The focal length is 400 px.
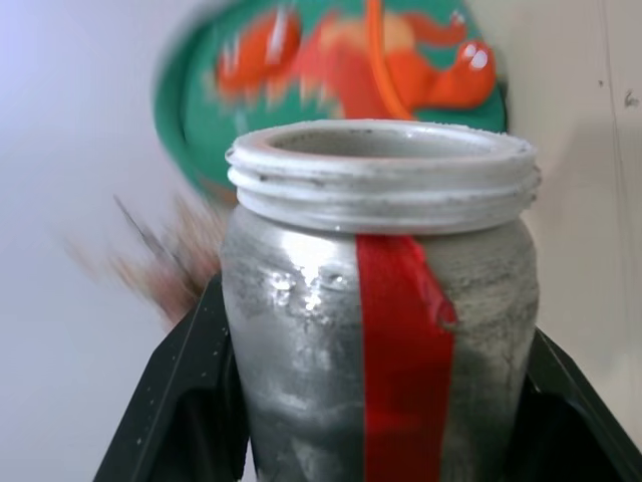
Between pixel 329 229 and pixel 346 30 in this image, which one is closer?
pixel 329 229

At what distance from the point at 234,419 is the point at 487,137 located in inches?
2.51

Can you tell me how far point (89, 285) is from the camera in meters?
0.38

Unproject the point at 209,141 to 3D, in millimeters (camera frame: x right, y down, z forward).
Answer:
(-86, -79, 311)

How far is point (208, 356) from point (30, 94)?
1.390 ft

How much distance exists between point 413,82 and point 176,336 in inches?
10.27

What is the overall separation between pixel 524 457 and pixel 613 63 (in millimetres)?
216

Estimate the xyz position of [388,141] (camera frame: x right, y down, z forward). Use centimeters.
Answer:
(1.3, -1.9, 7.5)

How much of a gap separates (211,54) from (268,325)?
352mm

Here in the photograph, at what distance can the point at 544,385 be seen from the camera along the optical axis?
0.204 feet

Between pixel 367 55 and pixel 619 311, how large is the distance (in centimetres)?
23.3

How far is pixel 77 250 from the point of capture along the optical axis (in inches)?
14.88

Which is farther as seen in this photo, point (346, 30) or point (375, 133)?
point (346, 30)

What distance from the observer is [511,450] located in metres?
0.07

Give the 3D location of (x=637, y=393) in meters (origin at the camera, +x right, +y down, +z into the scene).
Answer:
(0.163, 0.077, 0.201)

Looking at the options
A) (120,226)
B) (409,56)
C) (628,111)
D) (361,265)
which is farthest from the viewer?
(120,226)

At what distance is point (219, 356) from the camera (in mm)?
63

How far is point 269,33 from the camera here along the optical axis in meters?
0.34

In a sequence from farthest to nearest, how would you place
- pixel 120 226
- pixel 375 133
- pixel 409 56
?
pixel 120 226 → pixel 409 56 → pixel 375 133

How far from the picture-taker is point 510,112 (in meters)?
0.29

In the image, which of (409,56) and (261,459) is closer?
(261,459)

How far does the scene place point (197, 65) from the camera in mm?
350

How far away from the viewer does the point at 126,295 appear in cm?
38.0
